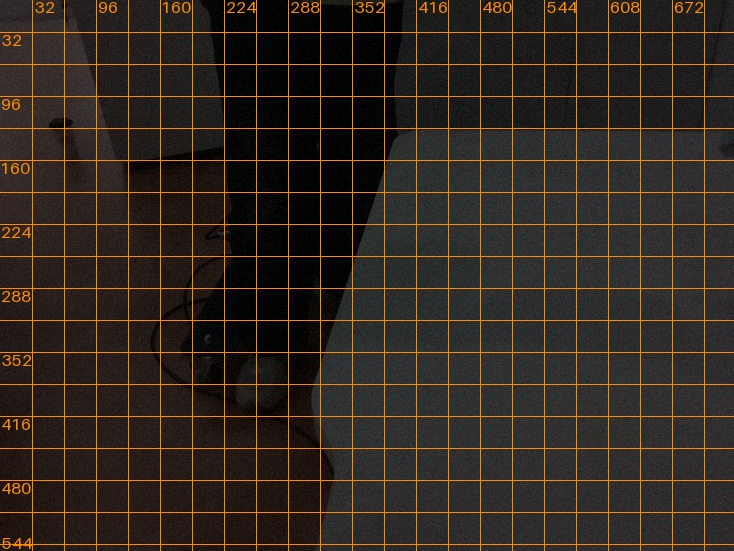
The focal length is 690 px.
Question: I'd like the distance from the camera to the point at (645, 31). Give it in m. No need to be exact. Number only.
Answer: 1.7

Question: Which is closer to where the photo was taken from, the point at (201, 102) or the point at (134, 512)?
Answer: point at (134, 512)

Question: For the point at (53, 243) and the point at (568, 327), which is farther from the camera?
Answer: point at (53, 243)

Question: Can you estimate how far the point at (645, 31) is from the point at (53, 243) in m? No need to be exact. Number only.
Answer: 1.6

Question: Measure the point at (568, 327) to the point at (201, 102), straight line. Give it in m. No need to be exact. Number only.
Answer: 1.9

